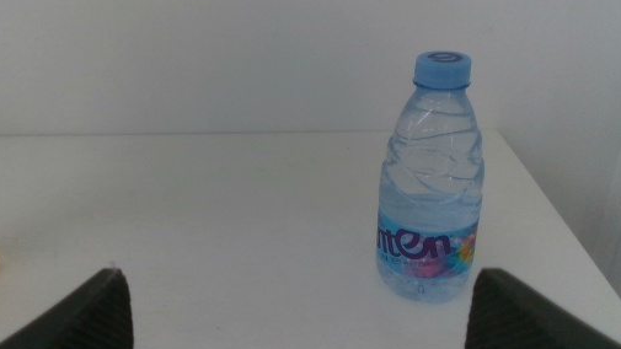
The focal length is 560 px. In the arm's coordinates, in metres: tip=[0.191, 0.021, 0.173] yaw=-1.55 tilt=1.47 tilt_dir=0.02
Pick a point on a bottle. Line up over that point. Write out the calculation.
Bottle: pixel (433, 166)
Where the gripper would land: below the image
Error right in the image: about 0.089 m
Error up in the image: about 0.203 m
Image right, in the arm's axes = (cos(yaw), sin(yaw)) = (cos(-1.55), sin(-1.55)) = (0.021, -1.000)
Image up, in the arm's axes = (-sin(yaw), cos(yaw)) = (1.000, 0.021)
Move = error right * image right + error up * image up = 0.089 * (0.021, -1.000) + 0.203 * (1.000, 0.021) = (0.205, -0.085) m
Goal = tip + move = (0.191, 0.021) + (0.205, -0.085) = (0.396, -0.064) m
Distance to move = sqrt(0.205^2 + (-0.085)^2) = 0.222 m
Lined up before the move (within 0.02 m)? 0.222 >= 0.02, so no
